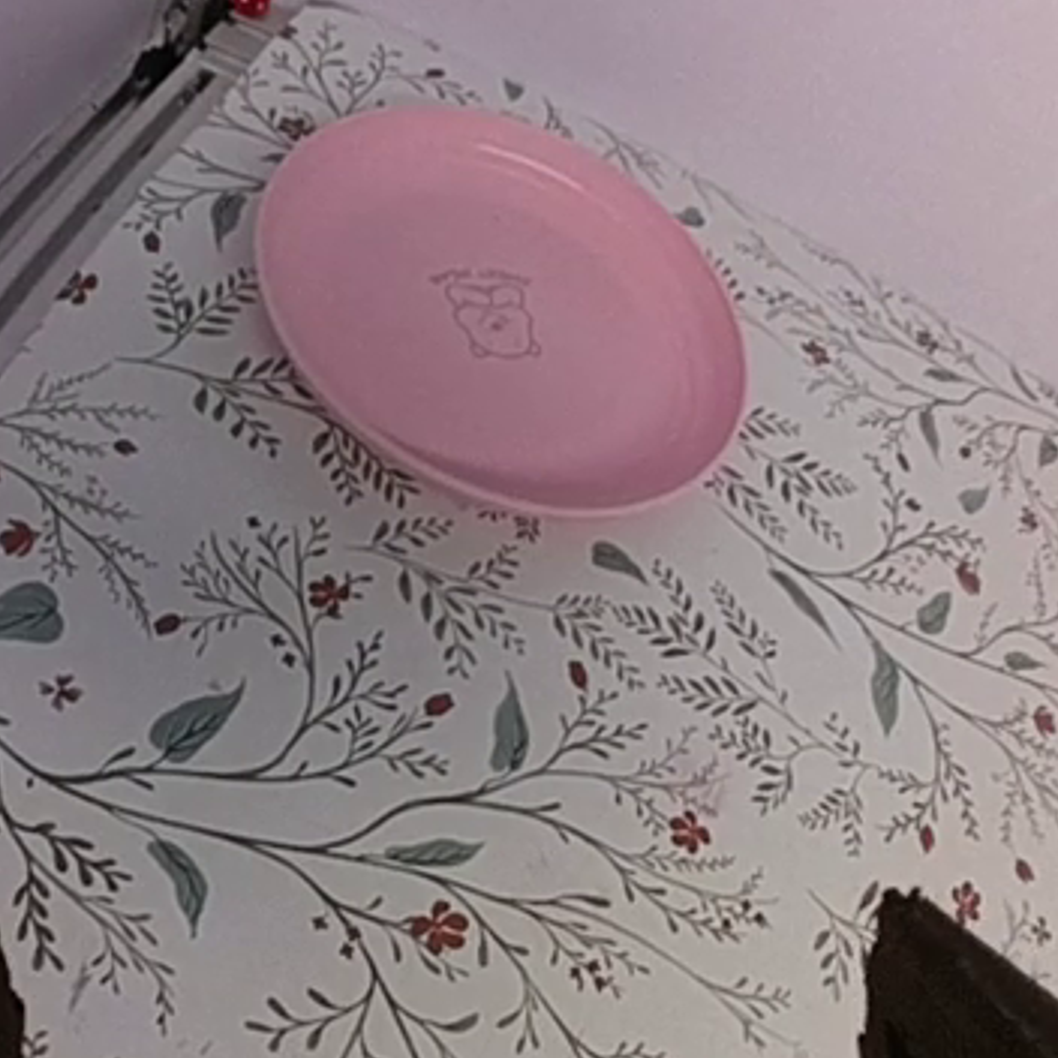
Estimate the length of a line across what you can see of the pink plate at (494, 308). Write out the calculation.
Real span ≈ 19.4 cm
Opposite edges: (266, 193), (733, 427)
Apparent span = √((733 - 266)² + (427 - 193)²) = 522 px
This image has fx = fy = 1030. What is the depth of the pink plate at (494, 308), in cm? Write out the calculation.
Depth = focal length · real span / apparent span = 1030 · 19.4 / 522 = 38.3 cm
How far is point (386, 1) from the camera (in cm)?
48.3
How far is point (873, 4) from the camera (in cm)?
41.0
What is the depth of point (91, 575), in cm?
29.0
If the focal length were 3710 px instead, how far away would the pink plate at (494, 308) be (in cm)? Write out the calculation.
Depth = focal length · real span / apparent span = 3710 · 19.4 / 522 = 137.9 cm
